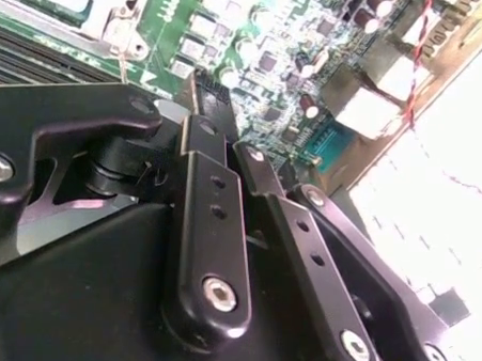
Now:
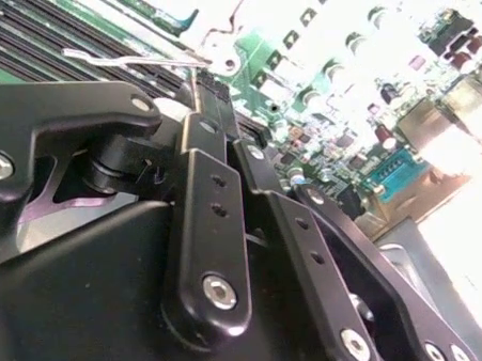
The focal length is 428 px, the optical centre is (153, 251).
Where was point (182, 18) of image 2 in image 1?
[79, 10]
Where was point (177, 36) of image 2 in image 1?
[80, 27]
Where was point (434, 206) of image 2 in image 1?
[362, 171]
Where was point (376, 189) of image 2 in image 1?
[315, 161]
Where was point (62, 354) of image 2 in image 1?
on the gripper
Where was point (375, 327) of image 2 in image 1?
on the gripper
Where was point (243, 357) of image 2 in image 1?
on the gripper
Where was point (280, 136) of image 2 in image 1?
hidden
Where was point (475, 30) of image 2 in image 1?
out of view
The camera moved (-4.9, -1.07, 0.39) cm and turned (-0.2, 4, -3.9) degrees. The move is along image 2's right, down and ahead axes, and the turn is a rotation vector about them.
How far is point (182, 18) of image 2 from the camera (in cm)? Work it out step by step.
Same point in image 1: (79, 10)
Lens distortion: small
With the camera's turn undone = (79, 10) rotated by (0.2, -4, 3.9) degrees = (65, -1)
Disparity in x = 65 - 182 = -117 px
Pixels from centre = 65 - 153 = -88 px
Depth = (focal length * move right - pixels from centre * move ahead) / disparity = (428 * (-4.9) - (-88) * 0.39) / (-117) = (-2097.2 - (-34.32)) / (-117) = -2062.88 / (-117) = 17.6 cm
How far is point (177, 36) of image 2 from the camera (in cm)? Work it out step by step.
Same point in image 1: (80, 27)
Lens distortion: small
With the camera's turn undone = (80, 27) rotated by (0.2, -4, 3.9) degrees = (64, 17)
Disparity in x = 64 - 177 = -113 px
Pixels from centre = 64 - 153 = -89 px
Depth = (focal length * move right - pixels from centre * move ahead) / disparity = (428 * (-4.9) - (-89) * 0.39) / (-113) = (-2097.2 - (-34.71)) / (-113) = -2062.49 / (-113) = 18.3 cm
